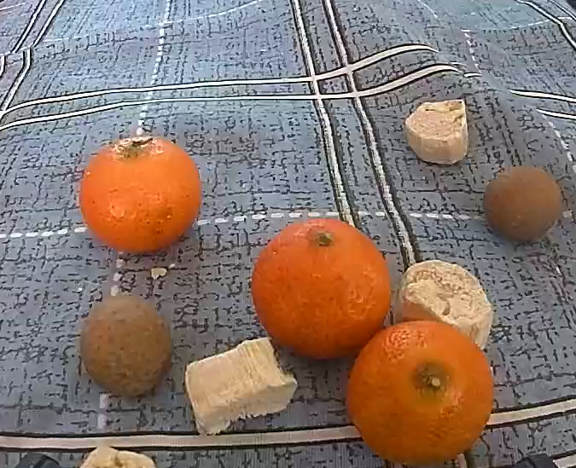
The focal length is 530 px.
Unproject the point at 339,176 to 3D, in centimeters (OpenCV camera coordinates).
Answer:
(1.7, -1.9, 17.5)

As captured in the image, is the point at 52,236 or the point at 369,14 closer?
the point at 52,236

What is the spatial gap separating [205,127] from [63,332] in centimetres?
9.3

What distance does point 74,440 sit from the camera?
110mm

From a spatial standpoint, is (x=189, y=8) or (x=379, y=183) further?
(x=189, y=8)

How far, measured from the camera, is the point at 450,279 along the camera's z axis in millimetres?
127

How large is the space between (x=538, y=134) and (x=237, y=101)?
0.374 feet

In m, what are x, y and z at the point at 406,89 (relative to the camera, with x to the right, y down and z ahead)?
(0.047, -0.059, 0.204)

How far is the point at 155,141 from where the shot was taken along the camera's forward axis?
14.2 centimetres

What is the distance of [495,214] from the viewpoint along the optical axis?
15.1cm

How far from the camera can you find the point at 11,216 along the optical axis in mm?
161

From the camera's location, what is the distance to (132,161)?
0.136 m

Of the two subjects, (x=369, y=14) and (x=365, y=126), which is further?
(x=369, y=14)

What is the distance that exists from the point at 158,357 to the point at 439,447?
0.063 meters

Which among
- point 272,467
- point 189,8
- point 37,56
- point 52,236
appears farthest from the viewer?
point 189,8

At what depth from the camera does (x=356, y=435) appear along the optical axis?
113 millimetres

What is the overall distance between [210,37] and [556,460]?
0.749 feet

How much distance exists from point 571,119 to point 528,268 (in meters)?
0.102

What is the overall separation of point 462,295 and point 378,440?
0.044 meters

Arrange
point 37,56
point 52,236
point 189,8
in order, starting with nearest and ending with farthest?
point 52,236, point 37,56, point 189,8

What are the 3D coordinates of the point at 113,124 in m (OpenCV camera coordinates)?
(-0.067, -0.044, 0.194)

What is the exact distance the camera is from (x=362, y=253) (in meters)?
0.114

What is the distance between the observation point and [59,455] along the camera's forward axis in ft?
0.352
